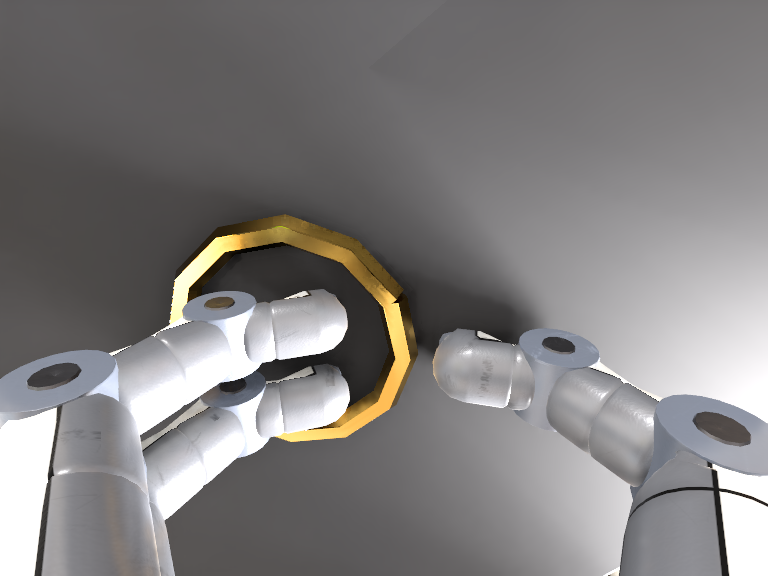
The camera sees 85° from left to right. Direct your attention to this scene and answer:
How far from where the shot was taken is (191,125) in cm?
10.0

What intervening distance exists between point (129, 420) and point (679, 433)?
0.093 metres

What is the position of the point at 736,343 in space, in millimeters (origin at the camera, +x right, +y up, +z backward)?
(90, -14, -107)

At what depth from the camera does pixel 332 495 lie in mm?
145

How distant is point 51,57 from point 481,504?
0.566 feet

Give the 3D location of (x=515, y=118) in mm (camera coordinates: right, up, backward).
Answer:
(29, 37, -92)

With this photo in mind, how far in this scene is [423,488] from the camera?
0.139m

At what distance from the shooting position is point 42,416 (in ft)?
0.201

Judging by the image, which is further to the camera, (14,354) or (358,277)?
(14,354)

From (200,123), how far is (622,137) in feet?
0.317

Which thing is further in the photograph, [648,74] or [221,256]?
[221,256]

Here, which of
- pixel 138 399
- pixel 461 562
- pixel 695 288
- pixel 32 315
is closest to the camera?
pixel 138 399

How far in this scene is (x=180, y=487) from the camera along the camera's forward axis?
86mm

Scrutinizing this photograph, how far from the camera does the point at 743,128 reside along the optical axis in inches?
3.45

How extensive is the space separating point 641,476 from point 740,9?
91 millimetres

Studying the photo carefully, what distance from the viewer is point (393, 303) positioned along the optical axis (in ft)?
0.346

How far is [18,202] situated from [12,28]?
4.3 cm

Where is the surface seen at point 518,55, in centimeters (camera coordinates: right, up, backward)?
(2.8, 4.9, -8.7)

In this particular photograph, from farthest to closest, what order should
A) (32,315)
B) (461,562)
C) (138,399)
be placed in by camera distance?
(461,562)
(32,315)
(138,399)

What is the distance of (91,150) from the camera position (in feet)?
0.346

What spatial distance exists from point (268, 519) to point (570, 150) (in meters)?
0.155

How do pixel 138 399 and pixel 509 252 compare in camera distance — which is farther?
pixel 509 252

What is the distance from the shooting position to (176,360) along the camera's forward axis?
81 mm
